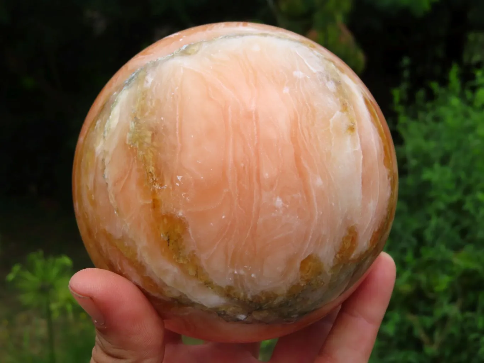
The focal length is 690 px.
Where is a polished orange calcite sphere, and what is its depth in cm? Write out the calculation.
Pixel: (235, 180)
Endpoints: (90, 110), (380, 250)
Span in pixels = √((380 − 90)² + (250 − 110)²) = 322 px
True span ≈ 10.4 cm
Depth = focal length × true span ÷ span in pixels = 690 × 10.4 ÷ 322 = 22.3 cm
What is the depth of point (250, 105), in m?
0.22
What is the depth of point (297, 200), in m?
0.21
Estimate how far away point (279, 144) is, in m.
0.21
